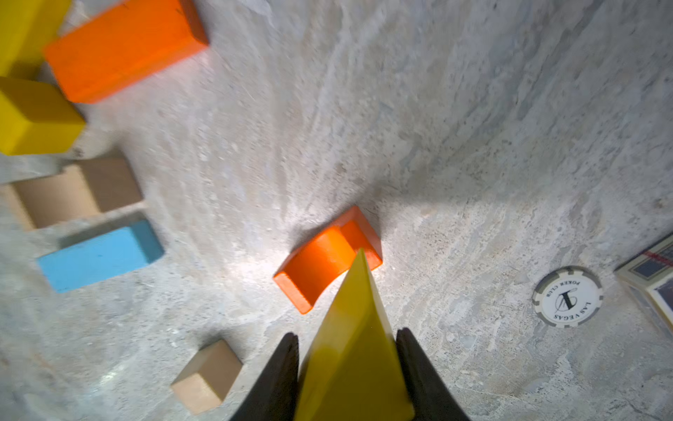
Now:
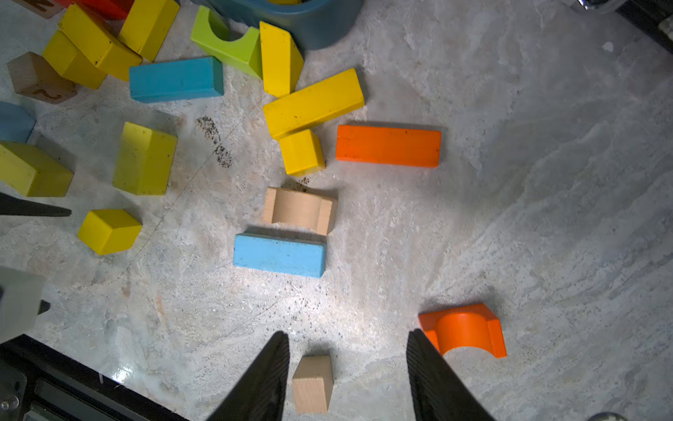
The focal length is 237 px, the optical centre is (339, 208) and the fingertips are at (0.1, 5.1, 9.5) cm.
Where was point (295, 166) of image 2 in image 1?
[7, 145]
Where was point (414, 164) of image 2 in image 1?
[177, 54]
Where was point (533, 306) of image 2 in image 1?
[420, 179]
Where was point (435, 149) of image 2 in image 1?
[177, 12]
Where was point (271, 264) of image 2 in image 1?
[91, 273]
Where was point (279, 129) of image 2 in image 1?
out of view
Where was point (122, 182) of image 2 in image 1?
out of view
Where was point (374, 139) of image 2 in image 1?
[94, 44]
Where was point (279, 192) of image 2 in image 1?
[20, 186]
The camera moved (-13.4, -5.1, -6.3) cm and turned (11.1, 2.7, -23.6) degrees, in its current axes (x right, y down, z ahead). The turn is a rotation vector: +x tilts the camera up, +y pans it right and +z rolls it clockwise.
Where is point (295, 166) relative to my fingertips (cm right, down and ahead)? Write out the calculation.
Match in image 1: (7, 145)
Lens distortion: small
Without the rotation = (7, 145) rotated by (-11.1, -2.7, 23.6) degrees = (47, 63)
Parallax in x = 47 - 295 = -248 px
Pixels from centre = 47 - 339 = -292 px
Depth = (focal length × move right - pixels from centre × move ahead) / parallax = (237 × (-13.4) - (-292) × (-6.3)) / (-248) = (-3175.8 - 1839.6) / (-248) = -5015.4 / (-248) = 20.2 cm
Right of the camera ≈ -3.8 cm
Down from the camera ≈ -3.3 cm
Offset = (right, down, depth) - fingertips = (-3.8, -3.3, 20.2) - (0.1, 5.1, 9.5) = (-3.9, -8.4, 10.7) cm
Is that point where the fingertips would close? no
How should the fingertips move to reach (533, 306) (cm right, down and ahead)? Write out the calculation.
Match in image 1: (420, 179)
Lens distortion: small
Without the rotation = (420, 179) rotated by (-11.1, -2.7, 23.6) degrees = (404, 256)
Parallax in x = 404 - 533 = -129 px
Pixels from centre = 404 - 339 = 65 px
Depth = (focal length × move right - pixels from centre × move ahead) / parallax = (237 × (-13.4) - 65 × (-6.3)) / (-129) = (-3175.8 - (-409.5)) / (-129) = -2766.3 / (-129) = 21.4 cm
Right of the camera ≈ 17.6 cm
Down from the camera ≈ 8.3 cm
Offset = (right, down, depth) - fingertips = (17.6, 8.3, 21.4) - (0.1, 5.1, 9.5) = (17.5, 3.2, 11.9) cm
Is that point where the fingertips would close? no
